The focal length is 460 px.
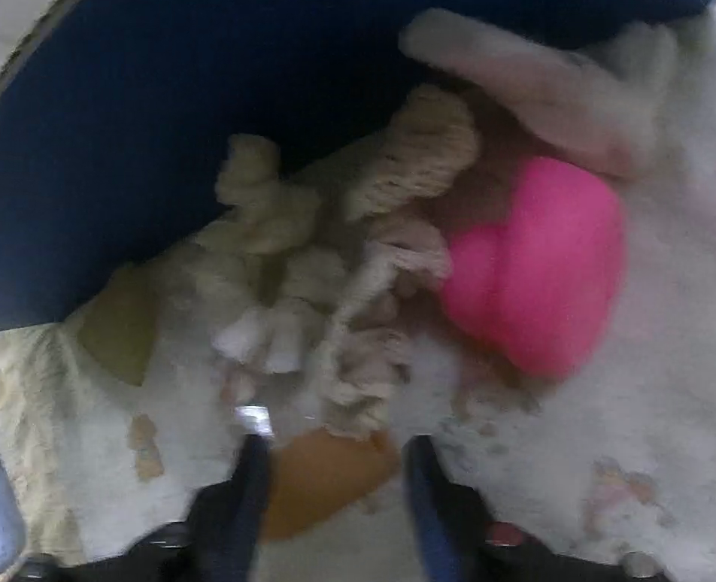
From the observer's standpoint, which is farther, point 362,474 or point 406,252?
point 362,474

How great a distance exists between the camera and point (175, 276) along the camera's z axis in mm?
171

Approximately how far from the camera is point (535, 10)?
9.1cm

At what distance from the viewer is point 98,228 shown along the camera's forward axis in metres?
0.127

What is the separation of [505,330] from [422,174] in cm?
3.7

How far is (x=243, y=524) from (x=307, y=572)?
5.5 centimetres

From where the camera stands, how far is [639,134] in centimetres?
9.7

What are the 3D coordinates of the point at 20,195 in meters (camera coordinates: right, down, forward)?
(-0.078, -0.024, 0.086)

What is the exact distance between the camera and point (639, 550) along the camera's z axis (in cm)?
8.6

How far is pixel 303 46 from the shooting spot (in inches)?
3.28

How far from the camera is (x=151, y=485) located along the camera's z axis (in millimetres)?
159

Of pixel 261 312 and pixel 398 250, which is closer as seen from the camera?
pixel 398 250

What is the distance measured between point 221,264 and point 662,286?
0.115m

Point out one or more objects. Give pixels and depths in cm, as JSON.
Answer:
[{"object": "pink heart-shaped cushion", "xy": [544, 270], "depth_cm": 8.3}, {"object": "pale plush limb", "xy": [552, 89], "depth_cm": 8.8}]

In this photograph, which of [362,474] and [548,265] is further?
[362,474]

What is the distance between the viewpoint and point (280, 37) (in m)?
0.078

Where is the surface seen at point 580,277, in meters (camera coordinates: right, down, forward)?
(0.044, -0.003, 0.085)
